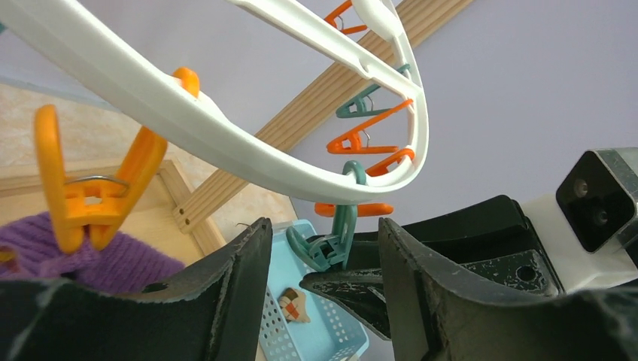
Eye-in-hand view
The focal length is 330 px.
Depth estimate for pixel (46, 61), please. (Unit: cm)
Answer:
I'd say 50.9 cm.
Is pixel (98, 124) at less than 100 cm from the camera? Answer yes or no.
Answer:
yes
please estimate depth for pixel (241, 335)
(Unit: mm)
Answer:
92 mm.
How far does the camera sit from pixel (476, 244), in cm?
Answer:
18.2 cm.
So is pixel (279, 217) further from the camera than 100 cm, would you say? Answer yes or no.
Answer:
no
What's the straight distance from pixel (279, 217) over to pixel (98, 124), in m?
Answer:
Roughly 0.424 m in a straight line.
